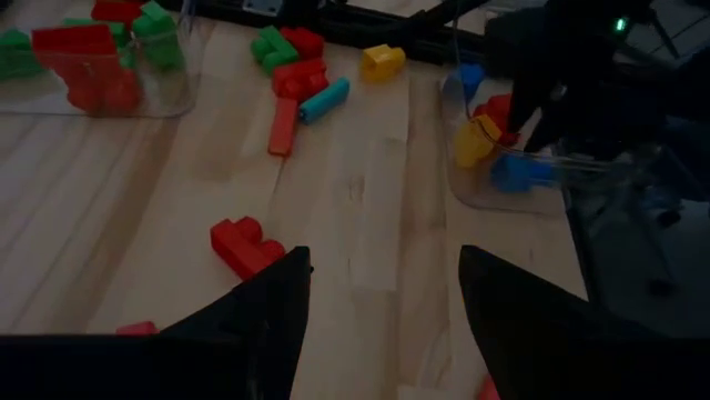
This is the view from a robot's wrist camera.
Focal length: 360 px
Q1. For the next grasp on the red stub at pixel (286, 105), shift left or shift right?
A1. left

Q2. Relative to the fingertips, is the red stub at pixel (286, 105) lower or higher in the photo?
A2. higher

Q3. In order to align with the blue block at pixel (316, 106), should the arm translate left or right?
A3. left

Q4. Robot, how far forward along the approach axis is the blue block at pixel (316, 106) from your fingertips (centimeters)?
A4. 33.5 centimeters

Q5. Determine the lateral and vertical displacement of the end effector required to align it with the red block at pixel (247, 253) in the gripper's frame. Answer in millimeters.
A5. left by 103 millimeters, then down by 88 millimeters

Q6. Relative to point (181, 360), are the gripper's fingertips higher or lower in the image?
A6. higher

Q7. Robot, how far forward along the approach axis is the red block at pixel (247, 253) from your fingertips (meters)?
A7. 0.172 meters

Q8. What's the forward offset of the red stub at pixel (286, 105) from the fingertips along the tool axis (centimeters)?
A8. 33.8 centimeters

